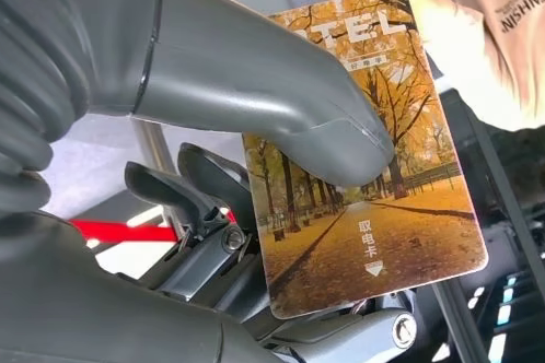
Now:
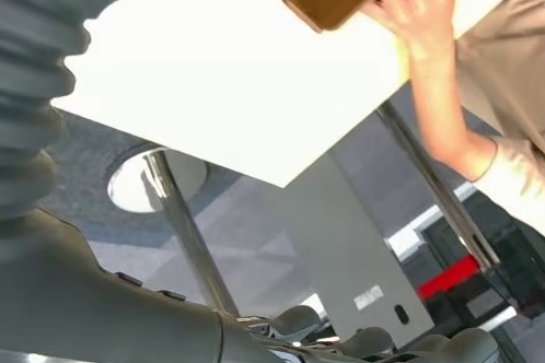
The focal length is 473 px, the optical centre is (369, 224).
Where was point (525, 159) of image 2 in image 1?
[474, 33]
